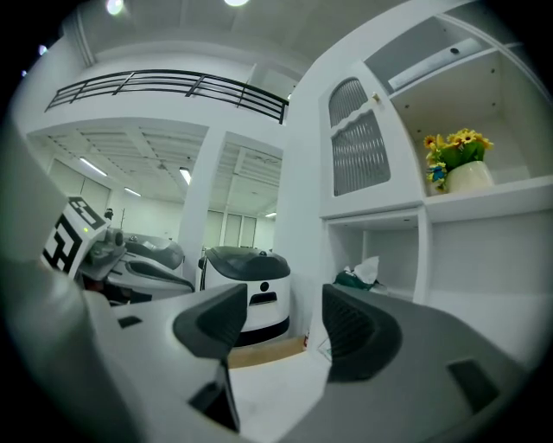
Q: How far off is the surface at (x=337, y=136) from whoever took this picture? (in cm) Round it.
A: From where the picture was taken, the surface at (x=337, y=136) is about 39 cm away.
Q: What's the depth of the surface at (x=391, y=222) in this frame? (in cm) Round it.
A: The surface at (x=391, y=222) is at a depth of 28 cm.
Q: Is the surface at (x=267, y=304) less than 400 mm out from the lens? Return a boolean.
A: false
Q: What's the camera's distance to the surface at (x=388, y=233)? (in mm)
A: The surface at (x=388, y=233) sits 409 mm from the camera.
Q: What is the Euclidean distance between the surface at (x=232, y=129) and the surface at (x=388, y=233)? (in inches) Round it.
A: The distance from the surface at (x=232, y=129) to the surface at (x=388, y=233) is 71 in.
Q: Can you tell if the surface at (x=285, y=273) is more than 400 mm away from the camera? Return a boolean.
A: true
